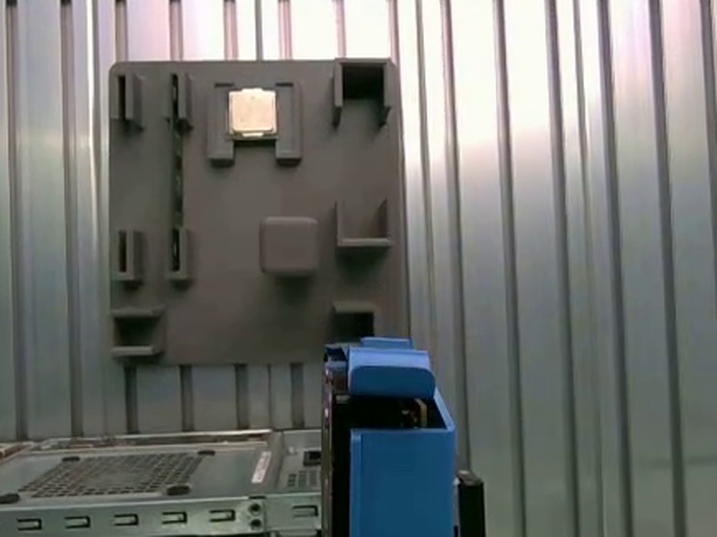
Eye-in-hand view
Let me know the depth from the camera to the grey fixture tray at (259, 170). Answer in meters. about 0.462 m
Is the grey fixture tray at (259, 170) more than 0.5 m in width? no
